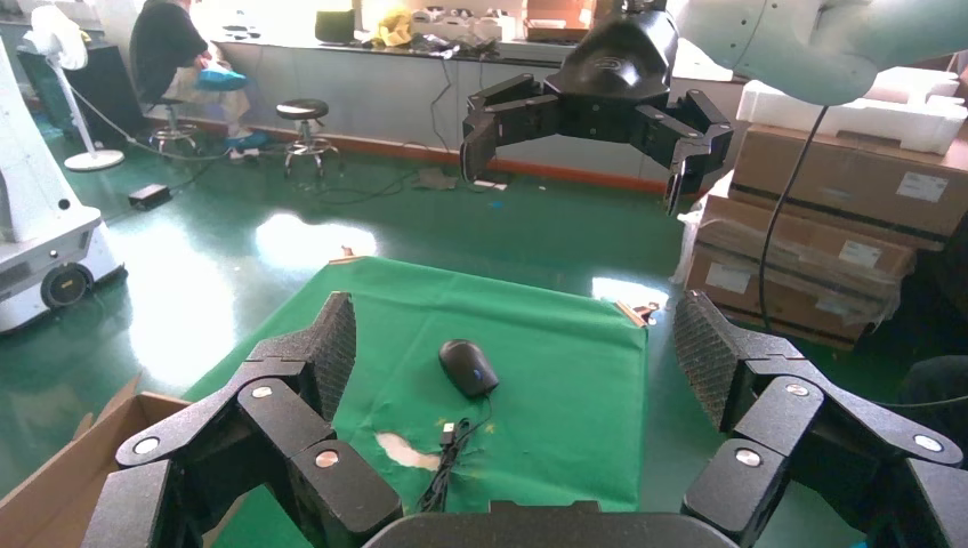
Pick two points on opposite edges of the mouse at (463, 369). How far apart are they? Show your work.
True size ≈ 5.8 cm
Endpoints: (450, 379), (485, 356)
Size in pixels = √((485 − 450)² + (379 − 356)²) = 42 px
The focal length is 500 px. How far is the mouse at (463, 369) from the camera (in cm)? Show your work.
Depth = focal length × true size / size in pixels = 500 × 5.8 / 42 = 69.0 cm
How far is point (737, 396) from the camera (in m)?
0.12
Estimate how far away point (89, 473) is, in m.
0.54
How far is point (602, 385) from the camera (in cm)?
70.2
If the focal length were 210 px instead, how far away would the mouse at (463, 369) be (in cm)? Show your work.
Depth = focal length × true size / size in pixels = 210 × 5.8 / 42 = 29.0 cm
